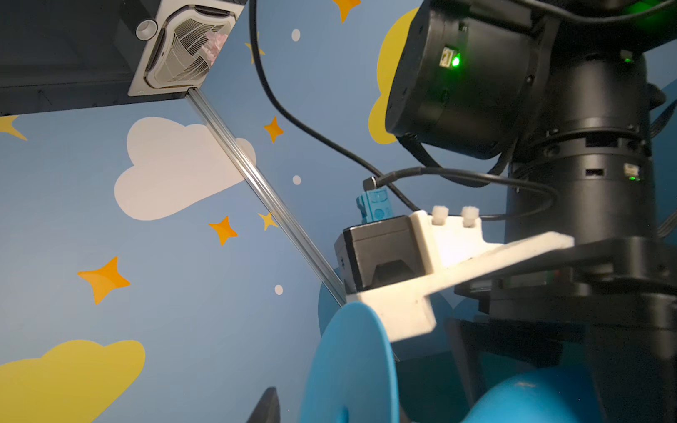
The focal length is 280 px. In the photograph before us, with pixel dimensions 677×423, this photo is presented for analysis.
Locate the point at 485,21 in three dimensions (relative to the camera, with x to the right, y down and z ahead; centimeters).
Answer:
(6.6, -8.0, 14.0)

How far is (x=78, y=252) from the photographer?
1.386 feet

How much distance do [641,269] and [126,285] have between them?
0.591m

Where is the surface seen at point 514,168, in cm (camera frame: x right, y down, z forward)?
(9.9, -2.1, 16.7)

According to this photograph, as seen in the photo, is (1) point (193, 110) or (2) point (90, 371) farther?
(1) point (193, 110)

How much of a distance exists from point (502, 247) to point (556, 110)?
7.1 centimetres

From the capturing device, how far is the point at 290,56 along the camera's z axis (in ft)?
2.146

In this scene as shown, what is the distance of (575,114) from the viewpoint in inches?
5.59

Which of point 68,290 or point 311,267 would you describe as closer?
point 68,290

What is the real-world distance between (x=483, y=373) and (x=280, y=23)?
69.8 centimetres

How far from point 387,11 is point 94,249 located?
65.6 cm

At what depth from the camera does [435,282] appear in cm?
10.6

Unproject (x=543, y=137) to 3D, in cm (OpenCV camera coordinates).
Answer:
(10.1, -3.3, 14.9)

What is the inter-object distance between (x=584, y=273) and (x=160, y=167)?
0.696 meters

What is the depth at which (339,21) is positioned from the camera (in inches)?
23.56

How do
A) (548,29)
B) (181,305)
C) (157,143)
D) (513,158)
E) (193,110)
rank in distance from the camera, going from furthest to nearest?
(193,110), (157,143), (181,305), (513,158), (548,29)

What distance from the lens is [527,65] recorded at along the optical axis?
138mm

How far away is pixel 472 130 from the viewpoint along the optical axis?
15.3 centimetres

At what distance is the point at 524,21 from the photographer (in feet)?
0.454

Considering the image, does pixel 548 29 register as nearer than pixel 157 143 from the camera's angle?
Yes

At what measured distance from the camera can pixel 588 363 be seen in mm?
97

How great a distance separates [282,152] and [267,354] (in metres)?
0.464

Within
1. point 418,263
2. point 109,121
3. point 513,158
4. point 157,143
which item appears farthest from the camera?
point 157,143
